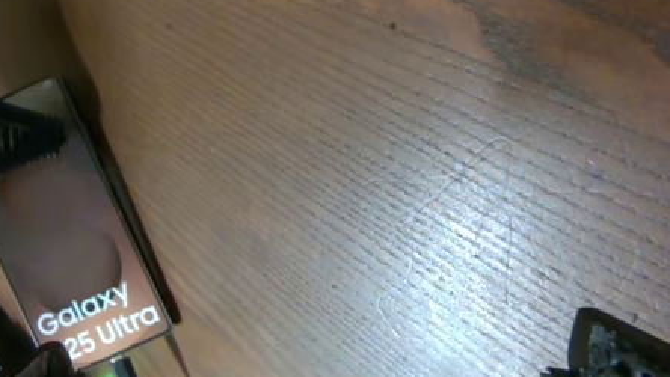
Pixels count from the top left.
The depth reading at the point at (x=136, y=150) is 257 mm.
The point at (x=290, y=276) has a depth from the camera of 215 mm.
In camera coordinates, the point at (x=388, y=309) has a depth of 189 mm.
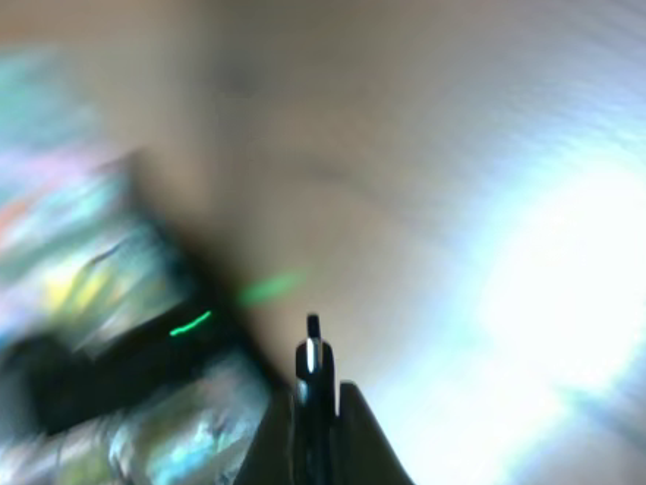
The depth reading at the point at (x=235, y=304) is 373 mm.
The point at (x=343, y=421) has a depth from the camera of 84 mm.
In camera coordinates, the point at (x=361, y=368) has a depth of 267 mm.
